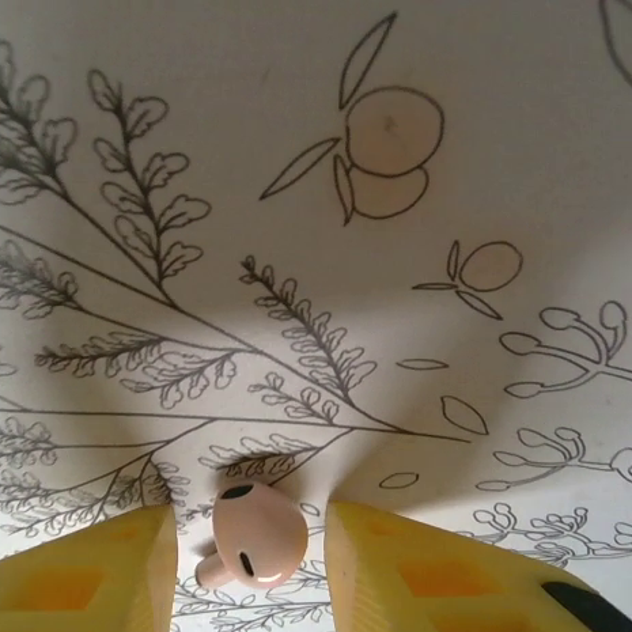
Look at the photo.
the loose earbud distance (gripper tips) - 13 mm
